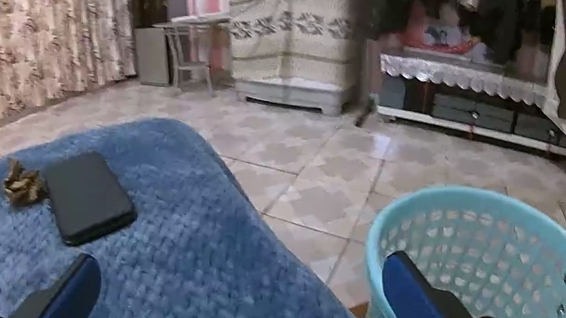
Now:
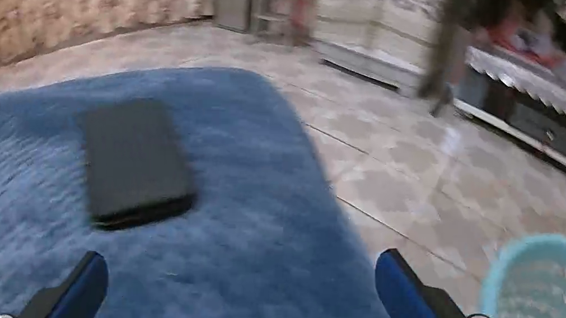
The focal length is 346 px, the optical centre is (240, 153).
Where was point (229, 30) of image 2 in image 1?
[153, 86]
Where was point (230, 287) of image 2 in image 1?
[168, 263]
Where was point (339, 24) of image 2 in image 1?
[255, 61]
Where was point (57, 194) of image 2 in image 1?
[34, 230]
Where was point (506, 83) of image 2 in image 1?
[421, 79]
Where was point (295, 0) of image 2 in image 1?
[211, 46]
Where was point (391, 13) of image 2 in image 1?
[301, 41]
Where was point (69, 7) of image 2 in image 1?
[1, 85]
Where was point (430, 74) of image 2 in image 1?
[348, 89]
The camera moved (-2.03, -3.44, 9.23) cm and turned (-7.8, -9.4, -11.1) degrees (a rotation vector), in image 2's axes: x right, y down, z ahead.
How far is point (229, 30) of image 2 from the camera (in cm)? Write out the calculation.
Same point in image 1: (153, 86)
Lens distortion: small
Corrected for the turn = (153, 86) rotated by (7.8, 9.4, 11.1) degrees = (228, 27)
Shift in y = 27 - 30 = -3 px, too small to triangulate
Depth by eye ≈ 274.7 cm
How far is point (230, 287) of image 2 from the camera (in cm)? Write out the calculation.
Same point in image 1: (168, 263)
Lens distortion: too large to triangulate
Depth by eye ≈ 19.0 cm
